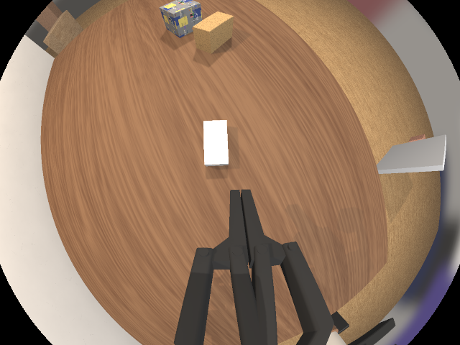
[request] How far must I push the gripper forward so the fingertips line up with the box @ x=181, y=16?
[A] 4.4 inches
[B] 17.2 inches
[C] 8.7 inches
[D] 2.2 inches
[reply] C
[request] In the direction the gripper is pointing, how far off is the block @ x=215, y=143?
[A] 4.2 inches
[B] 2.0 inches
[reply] A
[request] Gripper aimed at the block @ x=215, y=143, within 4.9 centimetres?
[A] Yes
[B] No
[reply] A
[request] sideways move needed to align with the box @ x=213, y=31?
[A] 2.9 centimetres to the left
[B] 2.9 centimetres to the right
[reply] A
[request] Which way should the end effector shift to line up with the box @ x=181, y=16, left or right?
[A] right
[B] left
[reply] B
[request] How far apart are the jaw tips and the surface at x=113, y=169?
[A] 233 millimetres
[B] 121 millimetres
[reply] A
